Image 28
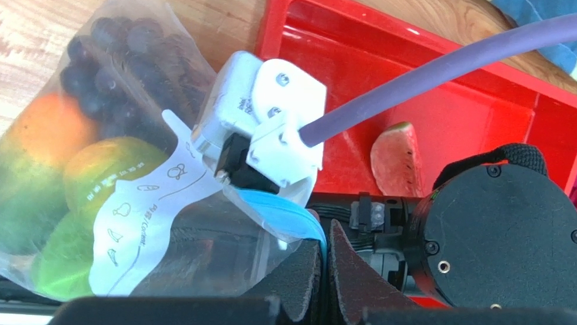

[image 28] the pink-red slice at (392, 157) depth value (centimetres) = 39
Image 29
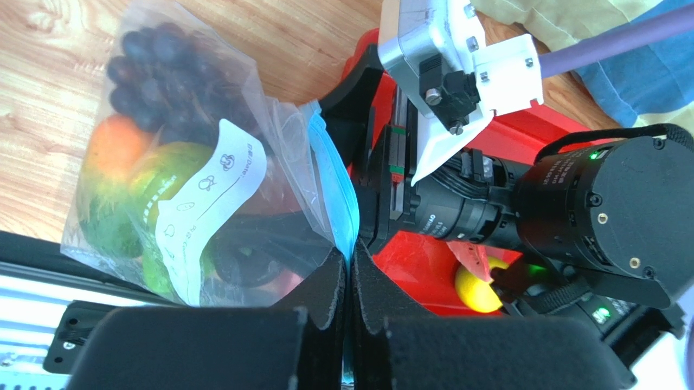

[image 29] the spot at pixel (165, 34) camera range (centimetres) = 28
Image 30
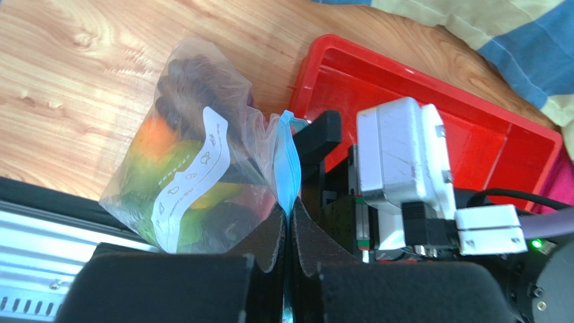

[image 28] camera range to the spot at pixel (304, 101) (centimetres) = 16
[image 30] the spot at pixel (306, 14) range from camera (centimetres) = 36
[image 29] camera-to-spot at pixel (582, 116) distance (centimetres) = 48
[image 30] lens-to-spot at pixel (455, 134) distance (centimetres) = 47
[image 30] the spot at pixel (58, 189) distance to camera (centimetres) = 33
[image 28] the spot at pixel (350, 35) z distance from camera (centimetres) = 34
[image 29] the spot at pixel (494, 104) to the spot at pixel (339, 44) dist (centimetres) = 24
